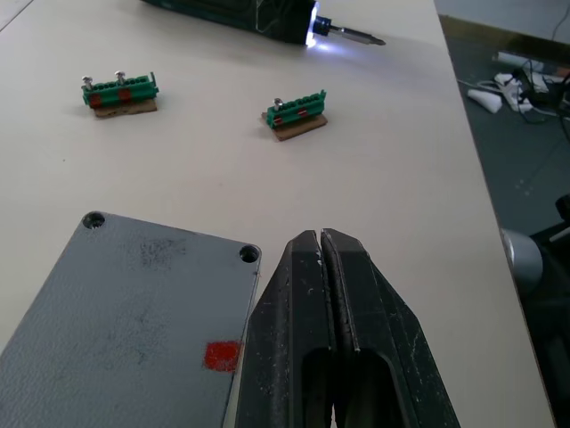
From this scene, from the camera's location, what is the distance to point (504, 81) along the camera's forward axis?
5.505 feet

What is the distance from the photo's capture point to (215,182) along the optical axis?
0.740ft

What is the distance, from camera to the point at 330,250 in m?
0.08

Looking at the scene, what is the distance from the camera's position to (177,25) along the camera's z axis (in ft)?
1.04

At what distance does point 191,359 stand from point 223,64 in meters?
0.25

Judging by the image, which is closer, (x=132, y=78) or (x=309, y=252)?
(x=309, y=252)

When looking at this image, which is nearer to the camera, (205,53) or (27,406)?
(27,406)

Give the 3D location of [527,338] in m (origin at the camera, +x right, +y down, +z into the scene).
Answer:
(0.139, 0.072, 0.199)

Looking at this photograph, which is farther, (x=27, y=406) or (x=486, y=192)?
(x=486, y=192)

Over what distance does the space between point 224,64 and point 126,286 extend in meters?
0.23

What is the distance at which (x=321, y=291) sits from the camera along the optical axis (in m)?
0.07

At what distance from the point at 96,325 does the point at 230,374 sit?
0.05 meters

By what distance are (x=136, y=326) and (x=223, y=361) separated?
1.23 inches

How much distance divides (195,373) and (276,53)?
28.2 centimetres

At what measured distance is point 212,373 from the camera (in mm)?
111

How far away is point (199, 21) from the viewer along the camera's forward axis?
324mm

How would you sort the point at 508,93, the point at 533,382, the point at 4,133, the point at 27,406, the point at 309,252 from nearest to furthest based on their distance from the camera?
1. the point at 309,252
2. the point at 27,406
3. the point at 533,382
4. the point at 4,133
5. the point at 508,93

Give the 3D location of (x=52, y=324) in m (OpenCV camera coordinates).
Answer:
(-0.076, 0.036, 0.112)

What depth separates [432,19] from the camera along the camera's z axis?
40.2 cm

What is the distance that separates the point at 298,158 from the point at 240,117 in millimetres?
57

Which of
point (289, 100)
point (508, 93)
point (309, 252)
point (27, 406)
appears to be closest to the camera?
point (309, 252)

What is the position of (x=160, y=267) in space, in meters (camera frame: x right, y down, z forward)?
(-0.046, 0.020, 0.129)

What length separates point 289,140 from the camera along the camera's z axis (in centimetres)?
25.7
